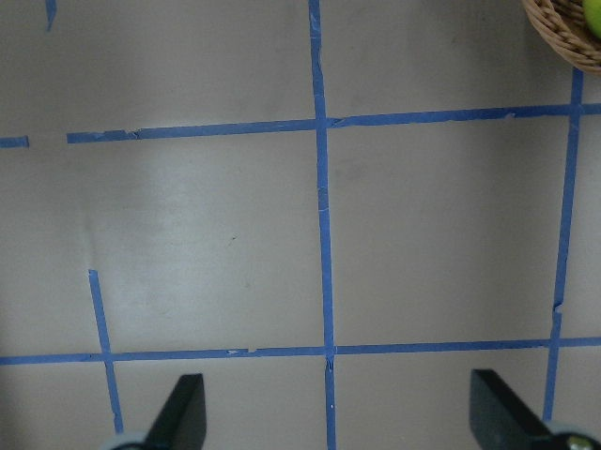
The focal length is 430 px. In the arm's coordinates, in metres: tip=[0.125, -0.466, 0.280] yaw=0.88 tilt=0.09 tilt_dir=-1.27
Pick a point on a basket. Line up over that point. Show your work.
Basket: pixel (558, 19)
Spot straight below the gripper: (329, 235)
Gap right in the picture ≈ 0.171 m
Gap up in the picture ≈ 0.179 m
Picture right, in the arm's axes = (cos(yaw), sin(yaw)) = (cos(0.88), sin(0.88)) = (0.637, 0.771)
Picture up, in the arm's axes = (-sin(yaw), cos(yaw)) = (-0.771, 0.637)
Move = gap right × picture right + gap up × picture up = 0.171 × (0.637, 0.771) + 0.179 × (-0.771, 0.637) = (-0.029, 0.246) m
Goal = tip + move = (0.125, -0.466) + (-0.029, 0.246) = (0.096, -0.220) m
Length of the move = √((-0.029)² + 0.246²) = 0.248 m
Lined up before the move (within 0.02 m)? 0.248 ≥ 0.02, so no
